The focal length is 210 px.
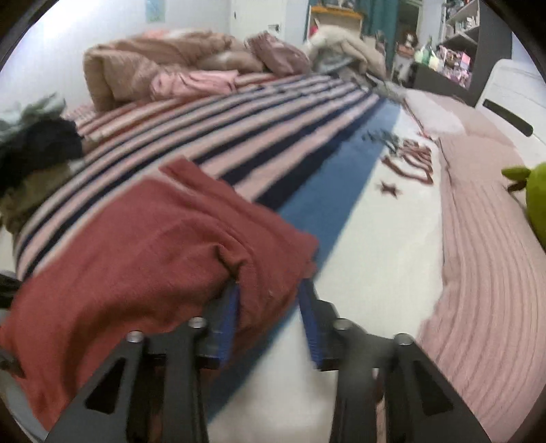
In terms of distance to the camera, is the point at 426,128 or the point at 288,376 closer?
the point at 288,376

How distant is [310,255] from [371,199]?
0.13 metres

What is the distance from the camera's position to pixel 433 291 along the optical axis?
151 millimetres

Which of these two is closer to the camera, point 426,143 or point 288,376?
point 288,376

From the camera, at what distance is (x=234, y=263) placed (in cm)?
11.9

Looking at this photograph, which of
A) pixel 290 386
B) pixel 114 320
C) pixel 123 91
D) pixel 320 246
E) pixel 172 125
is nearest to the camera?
pixel 114 320

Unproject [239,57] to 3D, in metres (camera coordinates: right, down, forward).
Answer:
(-0.136, -0.790, 0.705)

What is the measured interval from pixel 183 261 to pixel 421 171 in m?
0.39

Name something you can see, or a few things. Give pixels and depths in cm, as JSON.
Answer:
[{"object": "striped blanket", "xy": [259, 136], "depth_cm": 32.8}]

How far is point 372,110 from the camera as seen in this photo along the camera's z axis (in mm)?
524

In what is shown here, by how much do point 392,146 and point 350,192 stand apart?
22.3cm

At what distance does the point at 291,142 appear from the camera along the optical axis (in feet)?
1.05

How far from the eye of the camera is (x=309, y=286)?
11.1 centimetres

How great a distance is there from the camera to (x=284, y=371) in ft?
0.39

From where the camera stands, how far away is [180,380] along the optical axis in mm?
46

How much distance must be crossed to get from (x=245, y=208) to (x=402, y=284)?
0.16m

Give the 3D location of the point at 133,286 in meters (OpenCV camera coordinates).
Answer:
(-0.076, 0.031, 0.097)

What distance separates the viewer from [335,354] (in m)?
0.06
